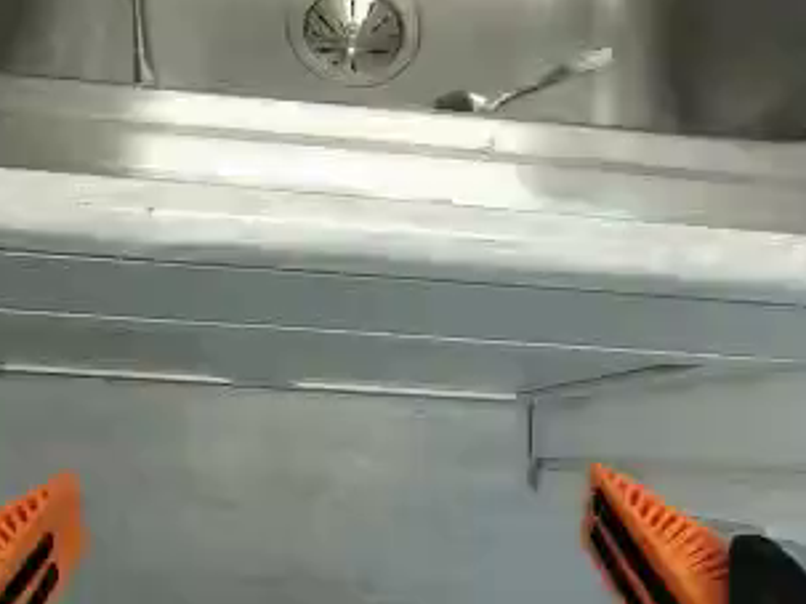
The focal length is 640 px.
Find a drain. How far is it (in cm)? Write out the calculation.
Pixel: (352, 33)
Edge pixels: (304, 4), (411, 57)
Apparent span = √((411 − 304)² + (57 − 4)²) = 119 px
Real span ≈ 10.2 cm
Depth = focal length × real span / apparent span = 640 × 10.2 / 119 = 54.9 cm
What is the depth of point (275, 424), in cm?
112.4
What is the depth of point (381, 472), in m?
1.123
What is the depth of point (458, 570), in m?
1.106
